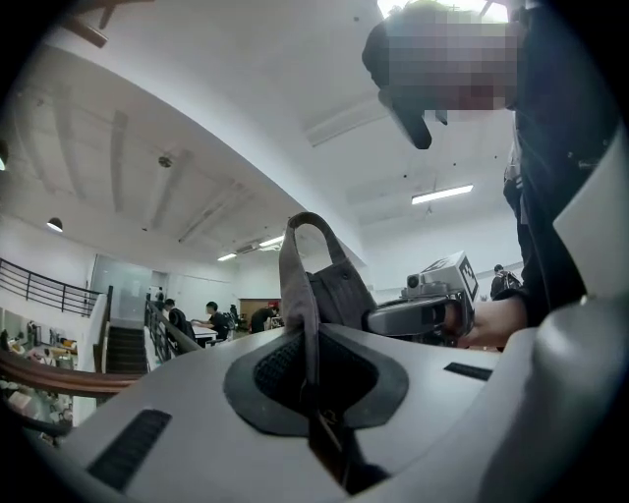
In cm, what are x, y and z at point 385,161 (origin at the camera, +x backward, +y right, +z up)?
(-210.3, 122.2, 148.1)

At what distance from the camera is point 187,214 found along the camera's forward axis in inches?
128.73

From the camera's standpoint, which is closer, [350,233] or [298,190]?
[298,190]

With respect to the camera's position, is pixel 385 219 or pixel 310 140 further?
pixel 385 219

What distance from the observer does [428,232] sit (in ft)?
9.955

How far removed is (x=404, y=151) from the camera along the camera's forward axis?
188.5 centimetres

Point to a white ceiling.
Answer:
(197, 118)

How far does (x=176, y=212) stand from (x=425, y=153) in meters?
5.696

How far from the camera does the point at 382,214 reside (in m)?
3.370

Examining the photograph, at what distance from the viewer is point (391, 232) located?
3470 mm

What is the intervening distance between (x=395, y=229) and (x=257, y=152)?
3.515m

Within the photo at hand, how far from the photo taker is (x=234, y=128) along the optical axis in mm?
795

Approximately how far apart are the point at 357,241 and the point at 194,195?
3.859 meters

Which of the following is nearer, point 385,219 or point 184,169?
point 184,169

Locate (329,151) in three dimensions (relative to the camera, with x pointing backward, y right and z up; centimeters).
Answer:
(-196.3, 26.2, 147.3)

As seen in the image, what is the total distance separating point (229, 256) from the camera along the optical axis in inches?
188.81

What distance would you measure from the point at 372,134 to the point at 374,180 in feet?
3.017

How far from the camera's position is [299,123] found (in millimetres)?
1592
